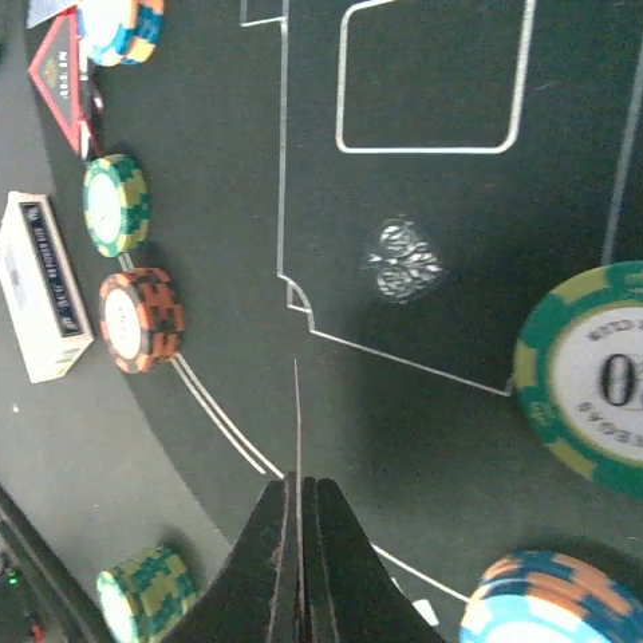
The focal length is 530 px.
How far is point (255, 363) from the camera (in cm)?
17.5
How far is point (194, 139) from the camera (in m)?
0.177
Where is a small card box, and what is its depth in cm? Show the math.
Pixel: (40, 286)
Endpoints: (10, 193), (66, 372)
Apparent size = sqrt((66 - 10)^2 + (372 - 193)^2) = 188 px
True size ≈ 10.4 cm
Depth = focal length * true size / apparent size = 530 * 10.4 / 188 = 29.3 cm
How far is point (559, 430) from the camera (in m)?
0.095
